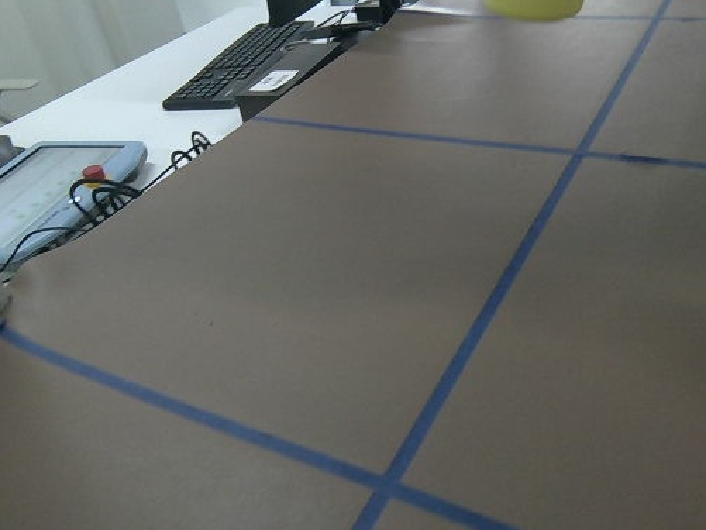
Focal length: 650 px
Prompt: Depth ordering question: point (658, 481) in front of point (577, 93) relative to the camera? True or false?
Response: true

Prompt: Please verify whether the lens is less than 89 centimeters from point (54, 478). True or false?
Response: true

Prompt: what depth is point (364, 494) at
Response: 35.5 centimeters

